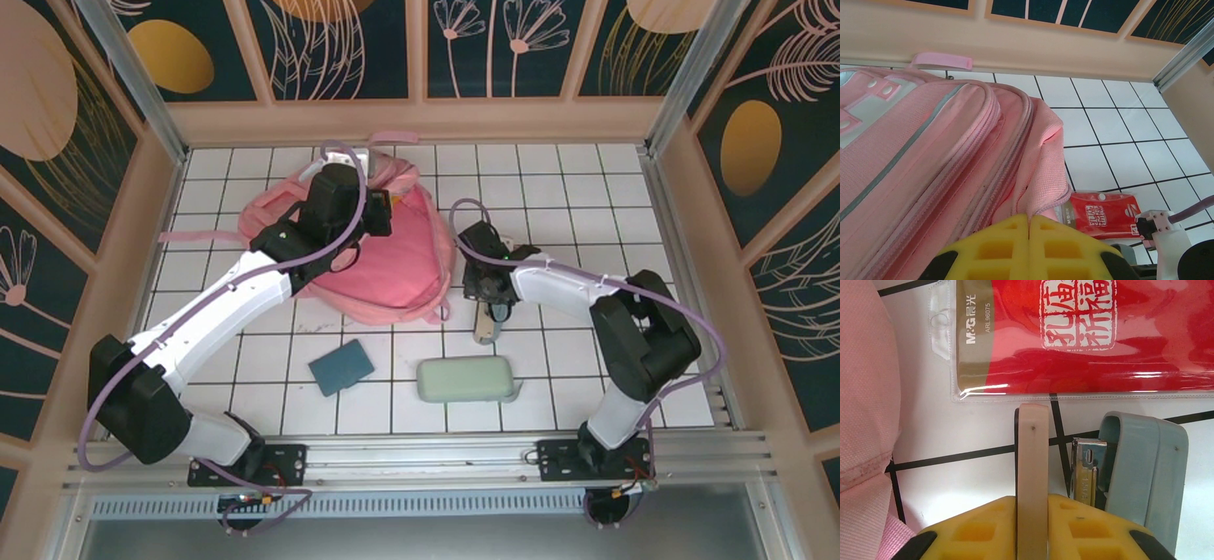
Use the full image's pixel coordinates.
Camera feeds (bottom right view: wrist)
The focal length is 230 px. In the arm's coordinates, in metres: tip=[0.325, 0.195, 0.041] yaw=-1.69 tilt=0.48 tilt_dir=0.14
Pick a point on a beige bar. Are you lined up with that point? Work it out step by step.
Beige bar: pixel (1032, 449)
Where the gripper would land: (1031, 507)
Error right in the image ≈ 0.002 m
Error up in the image ≈ 0.024 m
Image right, in the arm's axes = (cos(yaw), sin(yaw)) = (cos(-1.69), sin(-1.69)) = (-0.119, -0.993)
Image up, in the arm's axes = (-sin(yaw), cos(yaw)) = (0.993, -0.119)
Move = error right × image right + error up × image up = 0.002 × (-0.119, -0.993) + 0.024 × (0.993, -0.119) = (0.024, -0.005) m
New position = tip + move = (0.325, 0.195) + (0.024, -0.005) = (0.349, 0.190) m
Distance to move = √(0.024² + (-0.005)²) = 0.025 m
Lined up (within 0.02 m)? 0.025 ≥ 0.02, so no
